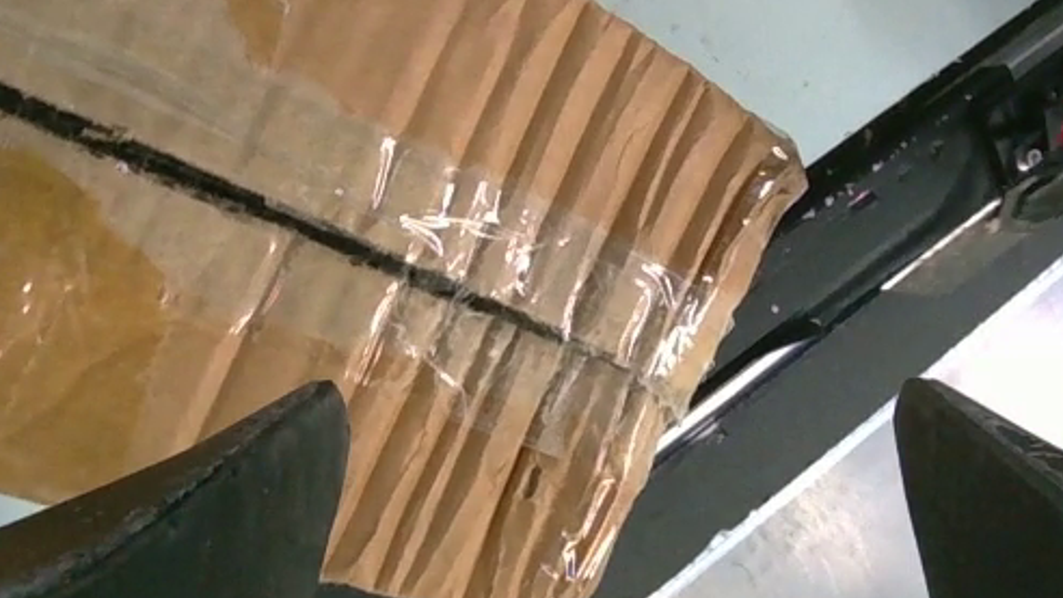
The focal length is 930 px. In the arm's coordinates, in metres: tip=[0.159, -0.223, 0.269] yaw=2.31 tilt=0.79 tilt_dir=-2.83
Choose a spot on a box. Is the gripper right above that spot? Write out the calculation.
Box: pixel (186, 143)
Going straight down, the gripper lands at: (522, 332)
Error right in the picture ≈ -0.061 m
Error up in the picture ≈ 0.041 m
Picture right, in the arm's axes = (cos(yaw), sin(yaw)) = (cos(2.31), sin(2.31)) = (-0.674, 0.739)
Picture up, in the arm's axes = (-sin(yaw), cos(yaw)) = (-0.739, -0.674)
Move = error right × picture right + error up × picture up = -0.061 × (-0.674, 0.739) + 0.041 × (-0.739, -0.674) = (0.011, -0.073) m
Goal = tip + move = (0.159, -0.223) + (0.011, -0.073) = (0.170, -0.296) m
Distance to move = √(0.011² + (-0.073)²) = 0.074 m
Lined up (within 0.02 m)? 0.074 ≥ 0.02, so no
